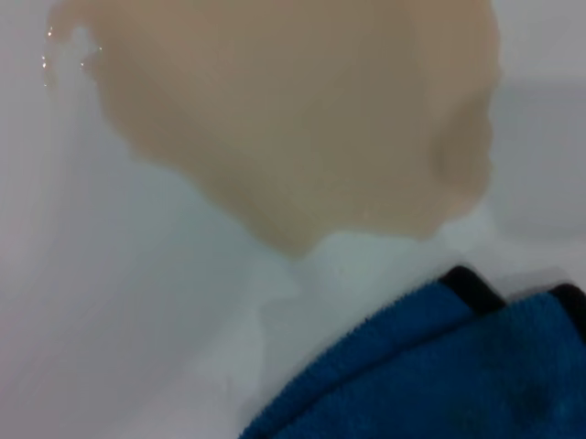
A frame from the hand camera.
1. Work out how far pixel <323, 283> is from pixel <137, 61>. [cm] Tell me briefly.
Estimated: 9.2 centimetres.
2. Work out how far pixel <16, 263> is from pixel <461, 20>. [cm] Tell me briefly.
Estimated: 16.0 centimetres.
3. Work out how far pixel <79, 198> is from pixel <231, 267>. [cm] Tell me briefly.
Estimated: 5.2 centimetres.
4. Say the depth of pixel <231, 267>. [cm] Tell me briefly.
Close to 17.8 centimetres.
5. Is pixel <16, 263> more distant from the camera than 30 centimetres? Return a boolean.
false
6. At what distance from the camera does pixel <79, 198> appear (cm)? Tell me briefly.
Close to 17.6 centimetres.
